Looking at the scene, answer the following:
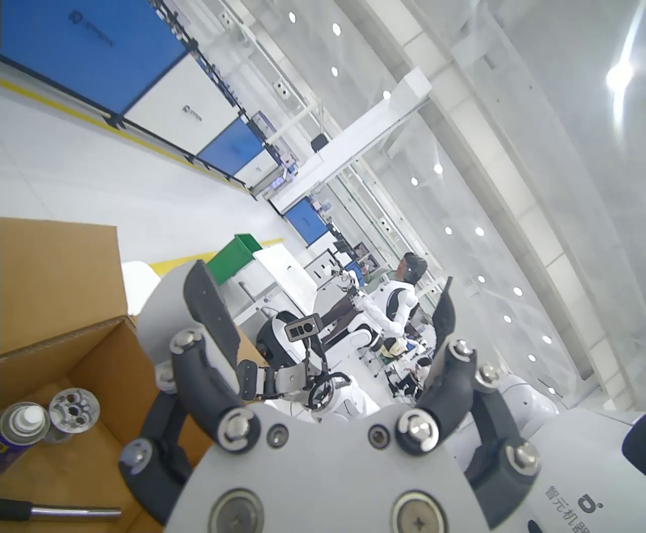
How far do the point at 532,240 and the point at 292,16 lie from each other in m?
7.12

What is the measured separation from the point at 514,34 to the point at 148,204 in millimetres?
5154

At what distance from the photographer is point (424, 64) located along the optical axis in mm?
3921

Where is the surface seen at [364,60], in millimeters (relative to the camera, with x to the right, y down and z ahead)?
(703, -4219, 4767)

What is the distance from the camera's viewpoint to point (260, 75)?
503.7cm

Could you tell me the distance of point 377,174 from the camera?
21.035ft

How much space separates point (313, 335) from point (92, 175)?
2.19 metres

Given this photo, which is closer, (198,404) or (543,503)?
(198,404)

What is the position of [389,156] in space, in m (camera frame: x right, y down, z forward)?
(1.558, -2.885, 6.272)

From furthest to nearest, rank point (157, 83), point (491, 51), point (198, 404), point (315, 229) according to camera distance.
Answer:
point (315, 229)
point (491, 51)
point (157, 83)
point (198, 404)

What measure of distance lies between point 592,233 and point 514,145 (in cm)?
220.4

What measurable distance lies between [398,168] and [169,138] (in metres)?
5.18

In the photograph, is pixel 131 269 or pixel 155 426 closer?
pixel 155 426

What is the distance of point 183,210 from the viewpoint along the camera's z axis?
244.7 centimetres

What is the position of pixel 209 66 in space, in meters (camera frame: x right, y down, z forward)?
(-1.241, -2.043, 2.346)

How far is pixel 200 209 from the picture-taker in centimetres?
282.2

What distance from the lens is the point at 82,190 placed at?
1.46 metres

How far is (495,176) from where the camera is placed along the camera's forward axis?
14.164 ft

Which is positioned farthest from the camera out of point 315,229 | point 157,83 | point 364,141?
point 315,229

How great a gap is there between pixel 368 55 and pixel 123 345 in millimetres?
6232

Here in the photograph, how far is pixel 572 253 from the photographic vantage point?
4.50m

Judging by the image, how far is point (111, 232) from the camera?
301mm

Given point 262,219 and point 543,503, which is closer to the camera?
point 543,503
